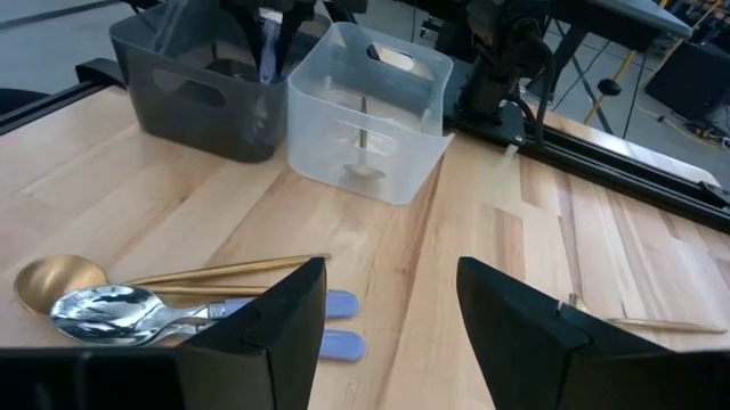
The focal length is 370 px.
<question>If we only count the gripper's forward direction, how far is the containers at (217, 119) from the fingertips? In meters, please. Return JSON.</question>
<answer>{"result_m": 0.216}</answer>
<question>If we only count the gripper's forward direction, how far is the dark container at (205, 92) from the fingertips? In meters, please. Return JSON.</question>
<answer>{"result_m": 0.207}</answer>
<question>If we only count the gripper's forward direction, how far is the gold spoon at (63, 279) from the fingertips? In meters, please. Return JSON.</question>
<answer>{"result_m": 0.080}</answer>
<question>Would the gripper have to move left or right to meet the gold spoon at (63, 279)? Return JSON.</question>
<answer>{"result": "left"}</answer>
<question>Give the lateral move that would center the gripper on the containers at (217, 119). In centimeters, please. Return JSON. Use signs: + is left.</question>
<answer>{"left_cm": 13.2}</answer>
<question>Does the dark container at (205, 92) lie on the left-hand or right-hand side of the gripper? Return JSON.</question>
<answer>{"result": "left"}</answer>
